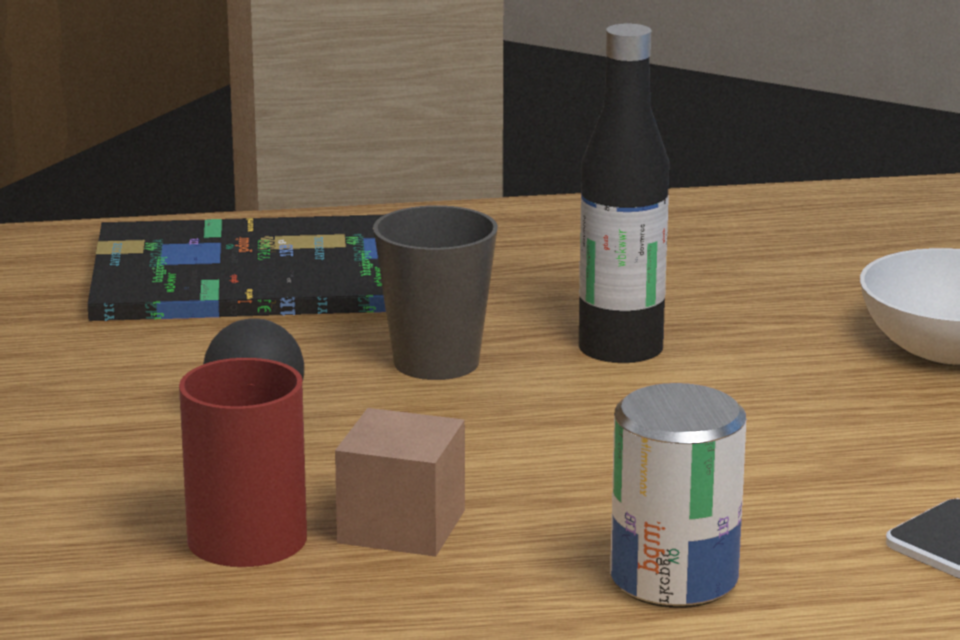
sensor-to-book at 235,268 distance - 6.0 feet.
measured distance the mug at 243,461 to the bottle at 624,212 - 1.2 feet.
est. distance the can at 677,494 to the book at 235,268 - 1.9 feet.
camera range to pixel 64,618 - 4.5 feet.
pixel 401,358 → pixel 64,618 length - 1.2 feet.
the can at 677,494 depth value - 4.4 feet.
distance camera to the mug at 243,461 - 4.6 feet.
